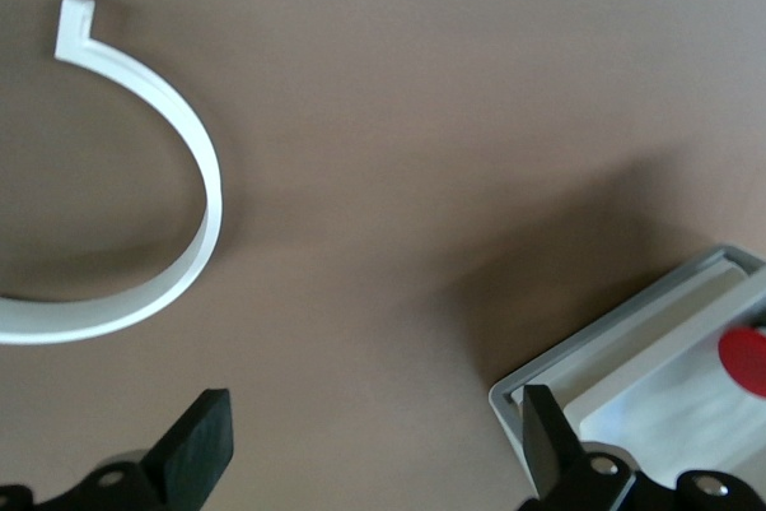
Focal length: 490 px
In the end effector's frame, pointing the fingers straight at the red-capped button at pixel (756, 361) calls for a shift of 0.213 metres right and 0.037 metres down.
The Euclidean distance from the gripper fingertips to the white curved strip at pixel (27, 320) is 0.218 metres.
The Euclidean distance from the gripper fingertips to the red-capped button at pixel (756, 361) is 0.248 metres.
